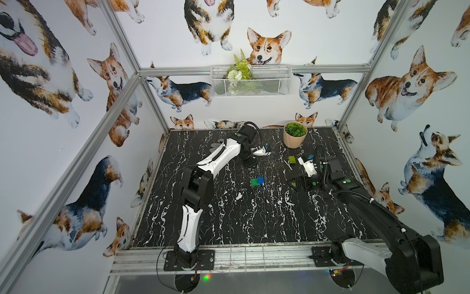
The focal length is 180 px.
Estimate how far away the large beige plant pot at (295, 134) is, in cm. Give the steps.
Real size ≈ 13.6 cm
Edge pixels: (283, 134), (307, 134)
Apparent size = 307 - 283 = 24 px
Depth = focal length · real size / apparent size = 180 · 13.6 / 24 = 102.0 cm
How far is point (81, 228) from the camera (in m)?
0.602
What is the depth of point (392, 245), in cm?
44.4
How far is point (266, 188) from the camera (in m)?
0.963
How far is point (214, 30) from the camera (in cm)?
82.8
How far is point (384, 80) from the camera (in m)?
0.891
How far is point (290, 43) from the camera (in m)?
0.875
